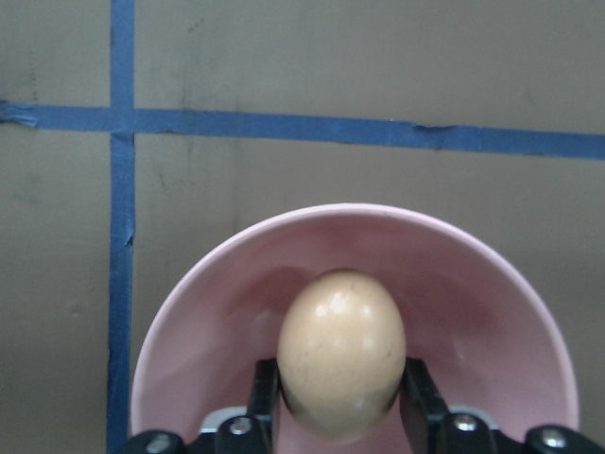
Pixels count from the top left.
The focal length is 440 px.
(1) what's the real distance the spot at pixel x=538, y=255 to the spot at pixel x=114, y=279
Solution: ~17.9 centimetres
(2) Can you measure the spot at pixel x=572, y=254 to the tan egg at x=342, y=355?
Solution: ~11.0 centimetres
